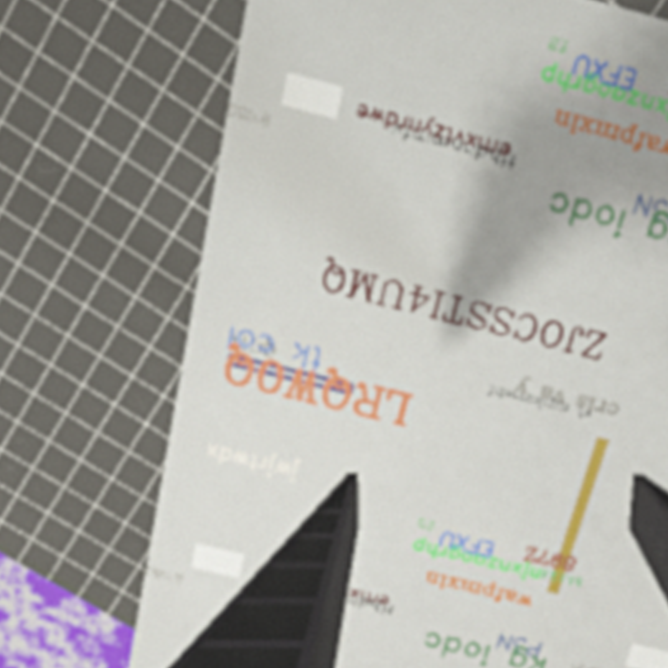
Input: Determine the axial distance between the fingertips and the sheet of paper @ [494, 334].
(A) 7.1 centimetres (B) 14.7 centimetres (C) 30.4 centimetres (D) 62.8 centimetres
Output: A
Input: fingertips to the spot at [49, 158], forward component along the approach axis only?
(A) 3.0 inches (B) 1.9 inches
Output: A
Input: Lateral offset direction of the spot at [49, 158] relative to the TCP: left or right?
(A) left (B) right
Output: A
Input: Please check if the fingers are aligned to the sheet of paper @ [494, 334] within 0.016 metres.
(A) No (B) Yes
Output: A
